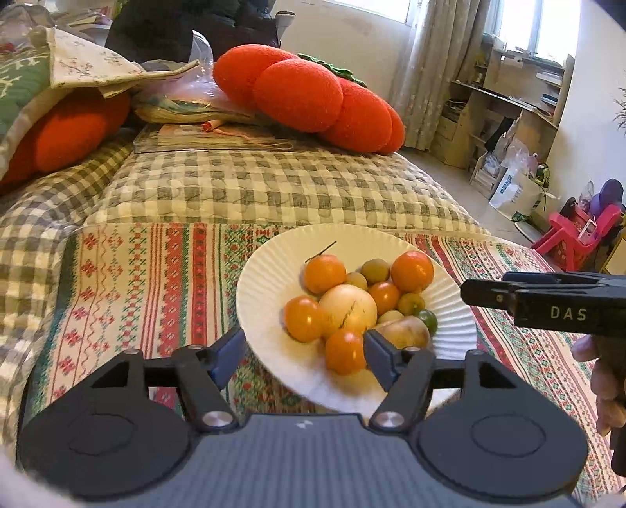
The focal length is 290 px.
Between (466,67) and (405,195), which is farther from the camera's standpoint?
(466,67)

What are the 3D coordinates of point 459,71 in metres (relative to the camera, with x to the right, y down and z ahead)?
(1.332, -1.676, 1.799)

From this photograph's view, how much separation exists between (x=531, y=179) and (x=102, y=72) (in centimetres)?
194.2

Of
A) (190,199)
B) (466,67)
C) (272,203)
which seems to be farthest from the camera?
(466,67)

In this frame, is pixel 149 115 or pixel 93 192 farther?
pixel 149 115

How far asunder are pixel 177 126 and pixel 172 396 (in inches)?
17.13

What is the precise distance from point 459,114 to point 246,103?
84.14 inches

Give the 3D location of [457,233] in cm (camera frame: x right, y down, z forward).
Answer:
(23.7, -5.2, 40.2)

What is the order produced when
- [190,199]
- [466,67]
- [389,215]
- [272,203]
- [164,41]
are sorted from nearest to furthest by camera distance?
[190,199] < [272,203] < [389,215] < [164,41] < [466,67]

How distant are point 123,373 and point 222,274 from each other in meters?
0.22

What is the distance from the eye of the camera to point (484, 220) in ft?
4.53

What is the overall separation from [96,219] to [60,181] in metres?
0.12

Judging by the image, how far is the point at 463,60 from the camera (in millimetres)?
1734

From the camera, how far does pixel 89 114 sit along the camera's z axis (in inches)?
11.99

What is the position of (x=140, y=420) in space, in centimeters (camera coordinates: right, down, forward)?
(-3.8, 3.6, 5.3)

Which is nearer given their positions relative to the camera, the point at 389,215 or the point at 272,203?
the point at 272,203

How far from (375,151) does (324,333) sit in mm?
387

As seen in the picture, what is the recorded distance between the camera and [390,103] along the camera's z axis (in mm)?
1960

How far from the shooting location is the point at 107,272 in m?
0.26

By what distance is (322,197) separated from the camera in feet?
1.12

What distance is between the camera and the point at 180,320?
24.6cm

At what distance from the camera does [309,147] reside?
0.44 metres

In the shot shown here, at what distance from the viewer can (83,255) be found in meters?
0.24
